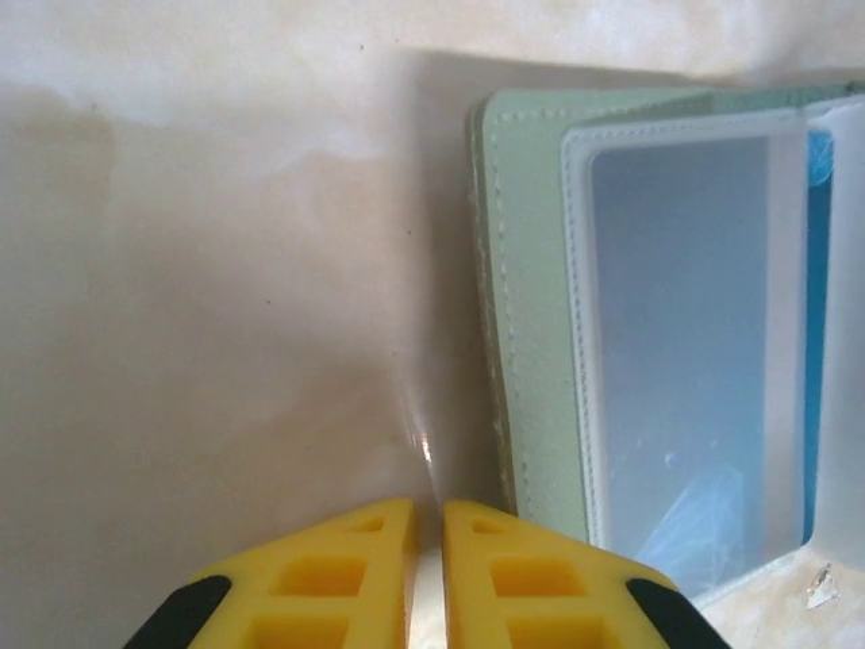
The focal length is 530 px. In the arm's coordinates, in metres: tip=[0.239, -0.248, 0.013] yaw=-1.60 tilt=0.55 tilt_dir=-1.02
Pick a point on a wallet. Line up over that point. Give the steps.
Wallet: at (656, 233)
Spot straight below the gripper: (424, 519)
Gap right in the picture ≈ 0.035 m
Gap up in the picture ≈ 0.051 m
Picture right, in the arm's axes = (cos(yaw), sin(yaw)) = (cos(-1.60), sin(-1.60)) = (-0.029, -1.000)
Picture up, in the arm's axes = (-sin(yaw), cos(yaw)) = (1.000, -0.029)
Move = gap right × picture right + gap up × picture up = 0.035 × (-0.029, -1.000) + 0.051 × (1.000, -0.029) = (0.050, -0.036) m
New position = tip + move = (0.239, -0.248) + (0.050, -0.036) = (0.289, -0.284) m
Length of the move = √(0.050² + (-0.036)²) = 0.062 m
Lined up already (within 0.02 m)? 0.062 ≥ 0.02, so no
